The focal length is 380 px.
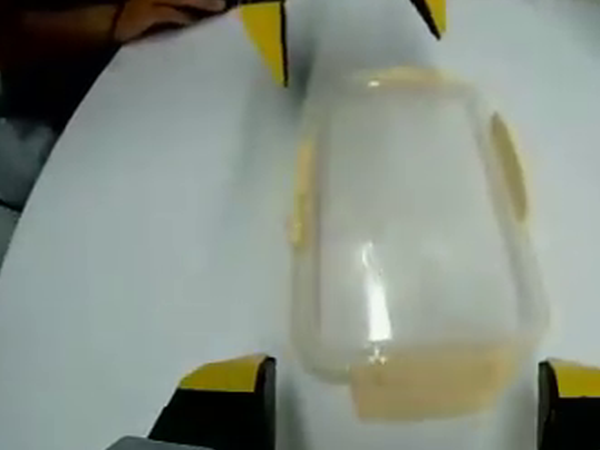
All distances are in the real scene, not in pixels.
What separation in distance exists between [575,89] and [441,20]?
0.130 meters

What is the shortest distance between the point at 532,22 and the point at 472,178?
0.699ft

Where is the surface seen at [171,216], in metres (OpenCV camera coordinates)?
(-0.074, -0.003, 0.210)

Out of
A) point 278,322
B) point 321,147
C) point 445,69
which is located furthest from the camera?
point 445,69

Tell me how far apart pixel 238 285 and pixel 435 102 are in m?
0.161

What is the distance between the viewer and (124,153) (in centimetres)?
25.0

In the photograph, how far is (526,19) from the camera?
0.272 m

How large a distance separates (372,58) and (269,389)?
235 mm

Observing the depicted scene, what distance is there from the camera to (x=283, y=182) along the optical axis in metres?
0.208

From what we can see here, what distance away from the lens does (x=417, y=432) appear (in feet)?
0.423

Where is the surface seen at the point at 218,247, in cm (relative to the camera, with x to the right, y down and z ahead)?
(-4.2, 1.2, 19.3)

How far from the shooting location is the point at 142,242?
205mm

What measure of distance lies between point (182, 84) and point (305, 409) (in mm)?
249

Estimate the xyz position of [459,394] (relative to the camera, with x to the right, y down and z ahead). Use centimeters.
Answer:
(5.8, 6.8, 13.0)

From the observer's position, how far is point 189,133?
0.811ft

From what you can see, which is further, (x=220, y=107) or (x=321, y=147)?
(x=220, y=107)

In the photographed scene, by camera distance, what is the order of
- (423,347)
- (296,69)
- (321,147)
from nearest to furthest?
(423,347) → (321,147) → (296,69)

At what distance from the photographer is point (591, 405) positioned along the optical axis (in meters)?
0.062

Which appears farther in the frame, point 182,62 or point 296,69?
point 182,62

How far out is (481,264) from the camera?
0.525ft

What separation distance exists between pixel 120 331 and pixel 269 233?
0.095 meters

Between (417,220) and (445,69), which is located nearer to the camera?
(417,220)

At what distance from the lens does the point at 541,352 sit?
13.2 cm
